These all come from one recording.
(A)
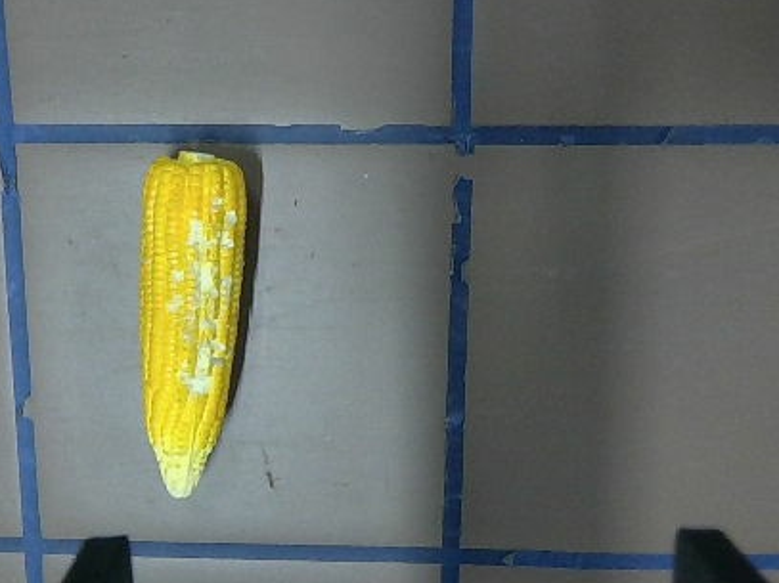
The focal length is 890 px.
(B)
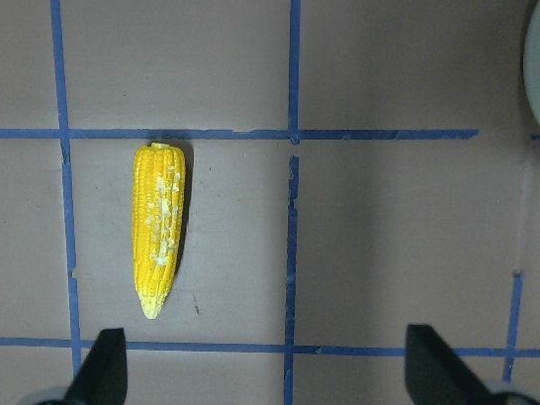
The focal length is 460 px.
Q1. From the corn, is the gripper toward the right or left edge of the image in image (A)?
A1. right

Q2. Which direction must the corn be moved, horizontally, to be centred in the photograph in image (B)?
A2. right

